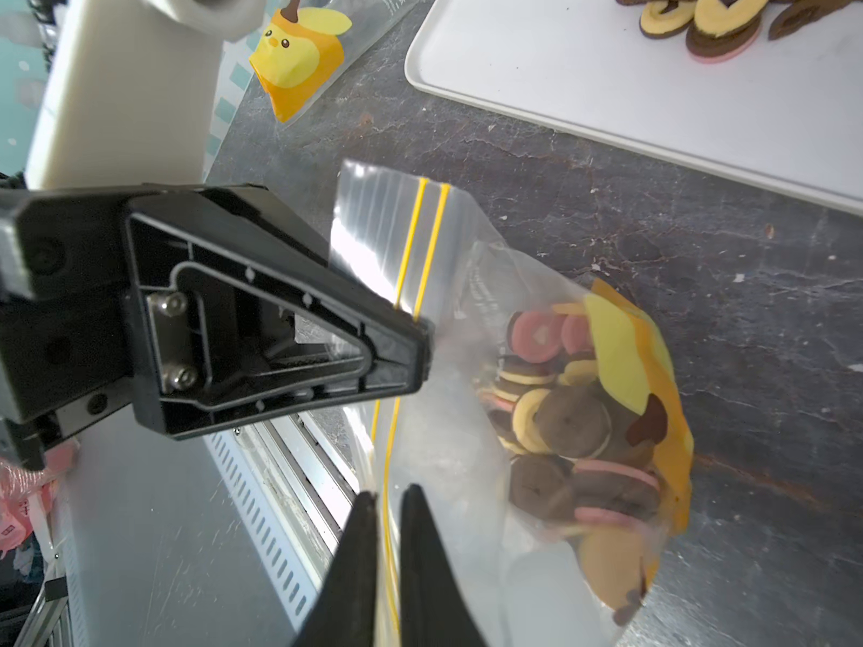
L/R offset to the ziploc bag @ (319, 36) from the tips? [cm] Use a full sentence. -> The lateral move that lines the hand up with the ziploc bag @ (319, 36) is 7 cm left.
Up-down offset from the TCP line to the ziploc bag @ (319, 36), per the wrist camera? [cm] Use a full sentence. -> Seen from the wrist camera, the ziploc bag @ (319, 36) sits off the gripper axis vertically, at 16 cm up.
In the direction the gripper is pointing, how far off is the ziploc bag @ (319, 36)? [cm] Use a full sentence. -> Along the tool axis, the ziploc bag @ (319, 36) sits beyond the tool tip by 39 cm.
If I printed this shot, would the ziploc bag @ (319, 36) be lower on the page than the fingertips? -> No.
